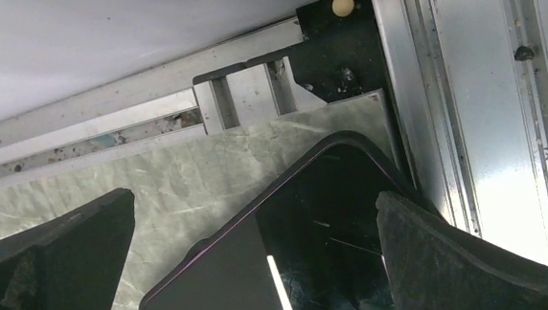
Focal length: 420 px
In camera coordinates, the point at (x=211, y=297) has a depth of 7.7 in.
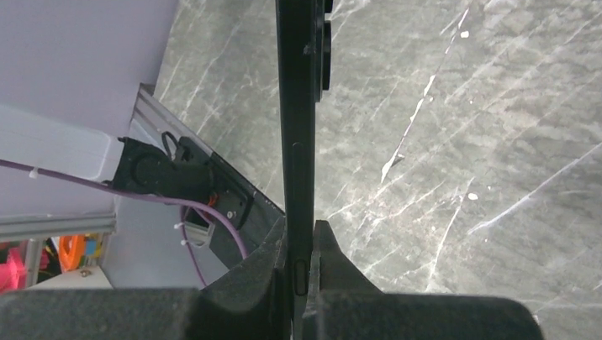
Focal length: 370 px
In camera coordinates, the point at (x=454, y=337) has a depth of 1.2 in.
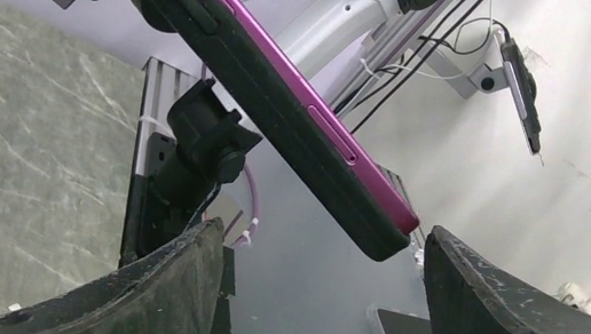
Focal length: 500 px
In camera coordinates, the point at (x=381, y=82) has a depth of 32.8 in.
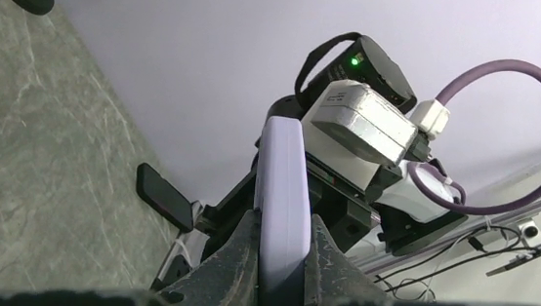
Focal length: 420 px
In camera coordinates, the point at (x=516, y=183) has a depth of 36.6 in.
